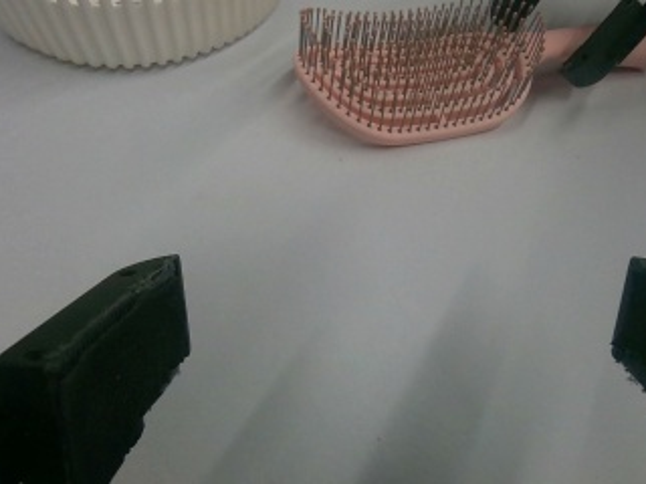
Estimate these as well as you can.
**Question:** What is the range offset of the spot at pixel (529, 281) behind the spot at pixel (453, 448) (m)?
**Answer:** 0.035

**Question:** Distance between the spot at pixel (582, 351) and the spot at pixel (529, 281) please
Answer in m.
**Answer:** 0.031

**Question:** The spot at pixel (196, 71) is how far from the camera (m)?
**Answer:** 0.218

